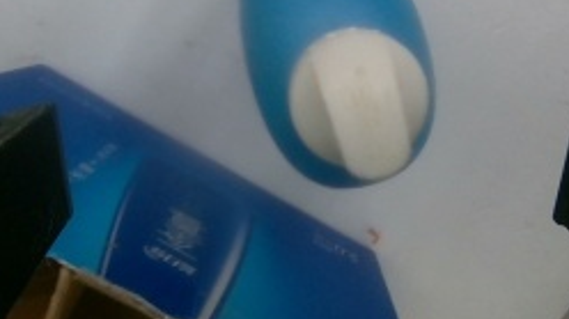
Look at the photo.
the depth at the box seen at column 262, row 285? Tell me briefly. About 0.212 meters.
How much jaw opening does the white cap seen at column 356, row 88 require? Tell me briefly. 0.032 meters wide.
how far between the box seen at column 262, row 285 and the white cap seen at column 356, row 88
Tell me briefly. Looks like 0.132 meters.
